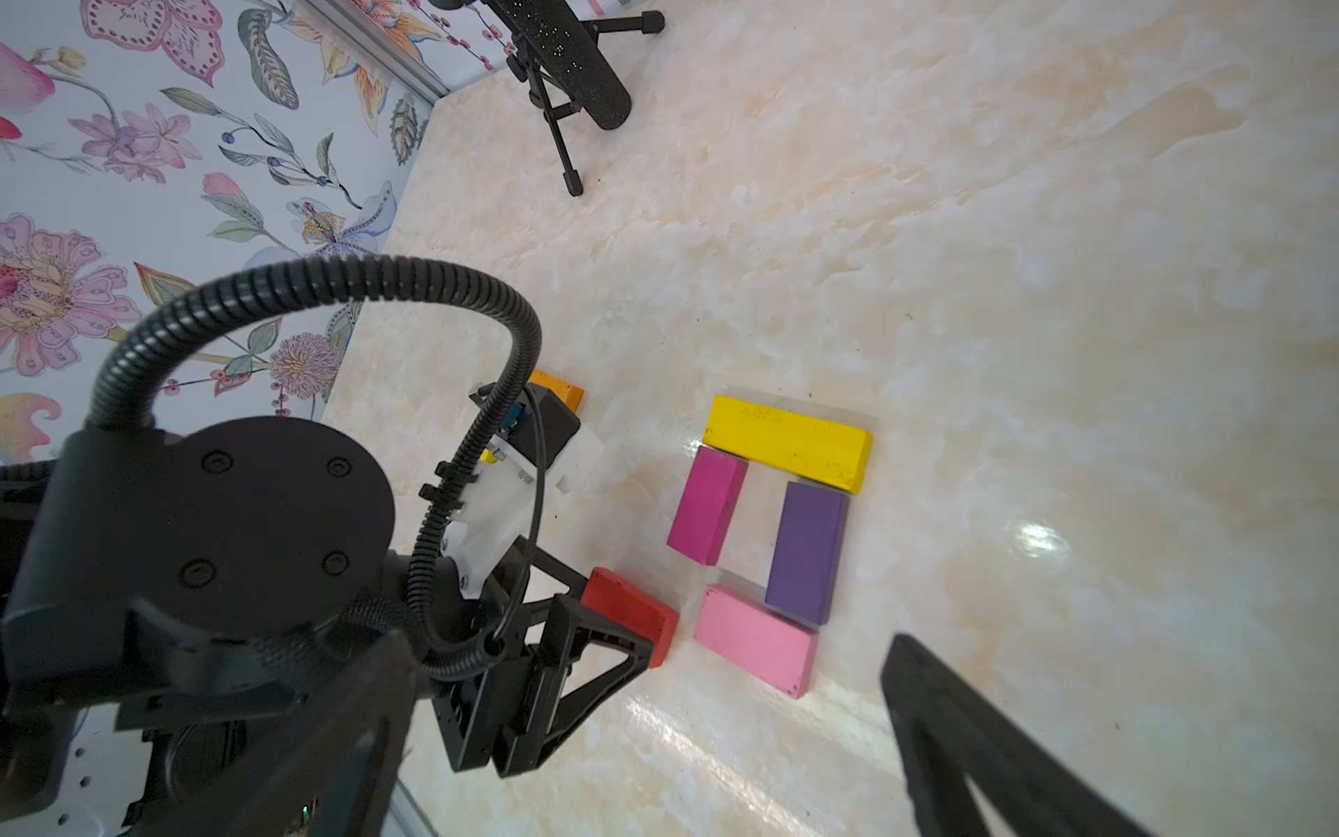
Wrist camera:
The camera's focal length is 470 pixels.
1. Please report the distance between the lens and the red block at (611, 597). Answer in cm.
29.3 cm
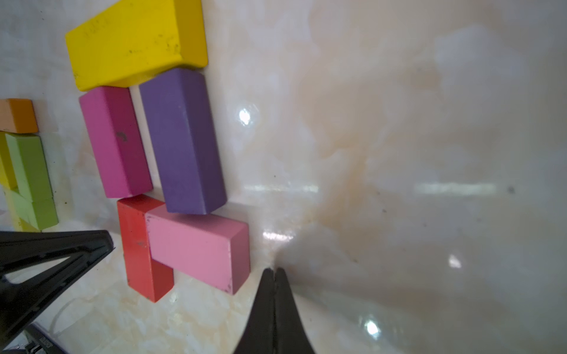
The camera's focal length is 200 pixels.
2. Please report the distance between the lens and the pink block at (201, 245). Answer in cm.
9.7 cm
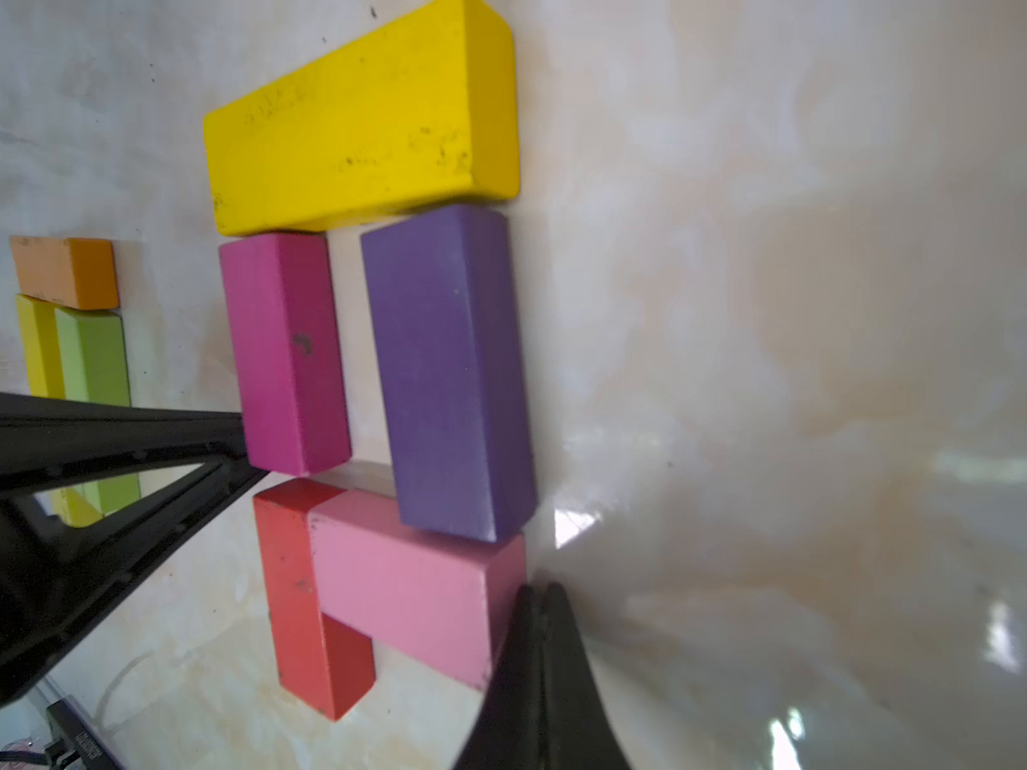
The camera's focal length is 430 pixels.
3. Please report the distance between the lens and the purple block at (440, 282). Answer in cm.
8.3 cm
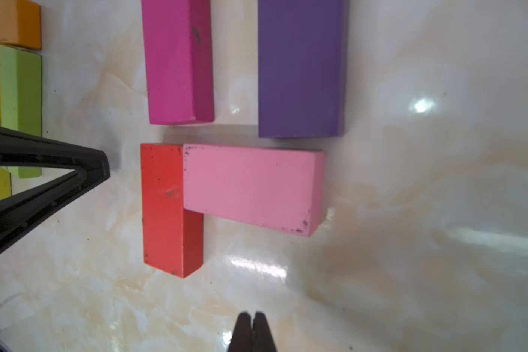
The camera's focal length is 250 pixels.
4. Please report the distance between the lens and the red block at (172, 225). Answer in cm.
12.4 cm
